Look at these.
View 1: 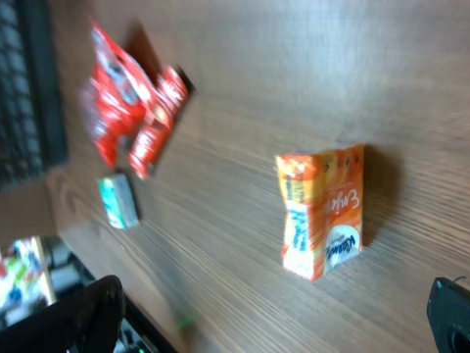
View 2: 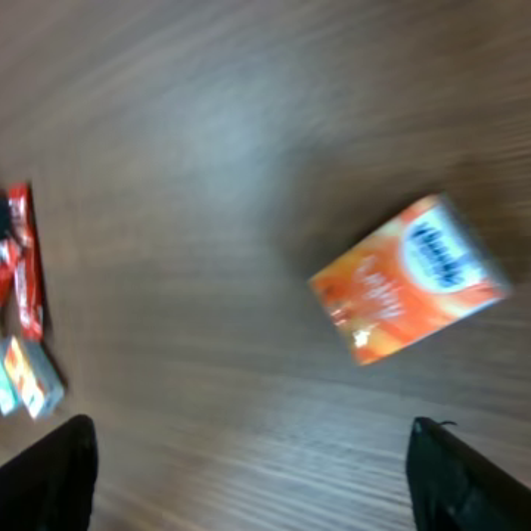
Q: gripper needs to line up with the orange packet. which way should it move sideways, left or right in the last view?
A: right
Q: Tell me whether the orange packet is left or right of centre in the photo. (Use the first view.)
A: right
